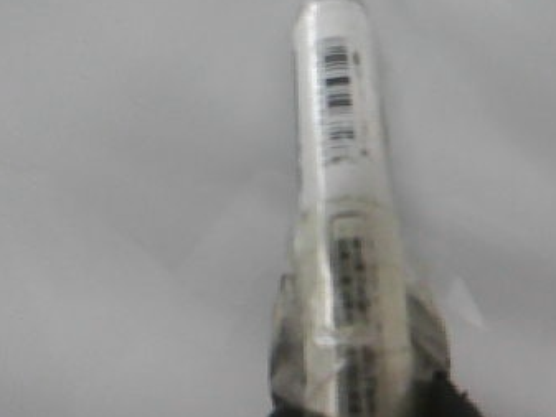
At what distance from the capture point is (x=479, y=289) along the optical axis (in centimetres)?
19.2

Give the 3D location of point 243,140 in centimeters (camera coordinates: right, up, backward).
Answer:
(-0.9, 1.7, -20.7)

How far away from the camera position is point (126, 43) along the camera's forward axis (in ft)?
0.69

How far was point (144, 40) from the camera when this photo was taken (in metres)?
0.21

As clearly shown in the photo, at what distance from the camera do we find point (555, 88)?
174 mm

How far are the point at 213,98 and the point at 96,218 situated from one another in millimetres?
51

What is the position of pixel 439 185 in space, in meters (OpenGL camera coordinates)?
(0.039, 0.006, -0.192)

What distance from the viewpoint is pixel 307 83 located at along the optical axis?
0.434 feet

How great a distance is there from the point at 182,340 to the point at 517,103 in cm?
11.5

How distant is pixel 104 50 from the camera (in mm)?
214

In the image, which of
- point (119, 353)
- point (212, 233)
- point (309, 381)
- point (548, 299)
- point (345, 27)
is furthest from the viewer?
point (119, 353)

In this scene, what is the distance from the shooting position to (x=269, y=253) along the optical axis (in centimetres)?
21.5

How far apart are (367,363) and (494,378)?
0.10 m

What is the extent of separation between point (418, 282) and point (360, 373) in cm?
9.6

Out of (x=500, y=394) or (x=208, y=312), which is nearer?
(x=500, y=394)

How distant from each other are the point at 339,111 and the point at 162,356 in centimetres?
13.6

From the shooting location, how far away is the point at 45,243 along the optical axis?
0.24m

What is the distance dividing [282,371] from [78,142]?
13.0 cm

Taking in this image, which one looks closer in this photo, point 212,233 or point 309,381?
point 309,381

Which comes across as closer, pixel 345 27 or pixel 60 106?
pixel 345 27

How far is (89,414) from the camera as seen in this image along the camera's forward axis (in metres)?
0.27

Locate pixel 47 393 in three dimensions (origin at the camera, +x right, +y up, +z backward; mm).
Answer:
(-75, -61, -273)

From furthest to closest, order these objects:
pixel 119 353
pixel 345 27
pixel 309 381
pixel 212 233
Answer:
pixel 119 353
pixel 212 233
pixel 345 27
pixel 309 381
